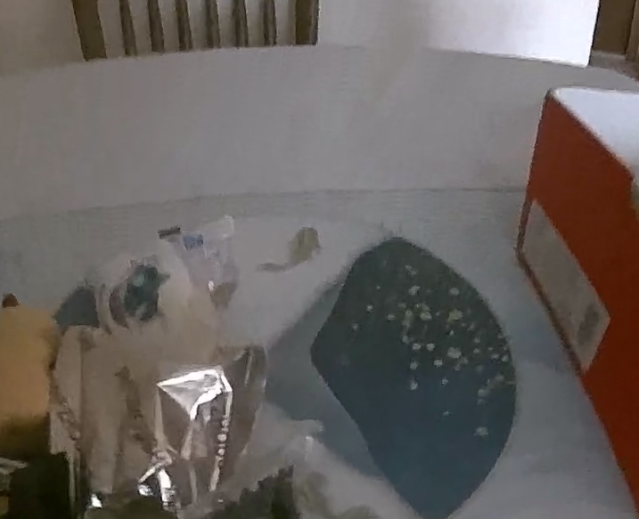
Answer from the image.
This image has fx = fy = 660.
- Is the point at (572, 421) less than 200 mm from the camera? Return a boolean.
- false
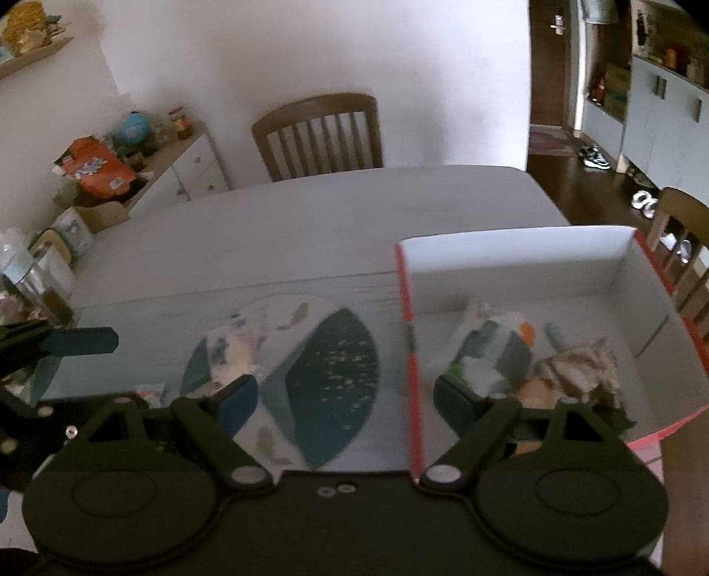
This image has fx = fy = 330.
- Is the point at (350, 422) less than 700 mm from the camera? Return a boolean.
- true
